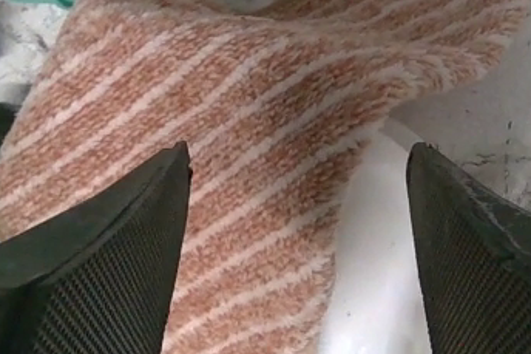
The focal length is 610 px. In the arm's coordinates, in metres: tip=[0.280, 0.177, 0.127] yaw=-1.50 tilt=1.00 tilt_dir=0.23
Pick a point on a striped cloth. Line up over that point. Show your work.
Striped cloth: at (273, 87)
Where the gripper would land: (320, 161)
Gap right in the picture ≈ -0.014 m
Gap up in the picture ≈ 0.023 m
Picture right, in the arm's axes = (cos(yaw), sin(yaw)) = (cos(-1.50), sin(-1.50)) = (0.071, -0.997)
Picture up, in the arm's axes = (-sin(yaw), cos(yaw)) = (0.997, 0.071)
Move = gap right * picture right + gap up * picture up = -0.014 * (0.071, -0.997) + 0.023 * (0.997, 0.071) = (0.022, 0.016) m
Target = tip + move = (0.280, 0.177) + (0.022, 0.016) = (0.302, 0.193) m
Distance to move = sqrt(0.022^2 + 0.016^2) = 0.027 m
Lined up before the move (within 0.02 m)? 0.027 >= 0.02, so no
